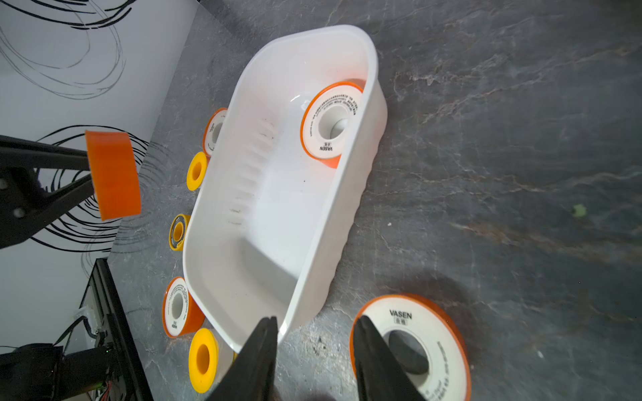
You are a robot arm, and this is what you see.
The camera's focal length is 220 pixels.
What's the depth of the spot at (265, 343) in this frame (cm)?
7.8 centimetres
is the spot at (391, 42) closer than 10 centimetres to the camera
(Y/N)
N
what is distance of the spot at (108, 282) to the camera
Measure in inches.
20.8 inches
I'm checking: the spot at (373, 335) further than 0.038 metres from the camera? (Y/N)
Y
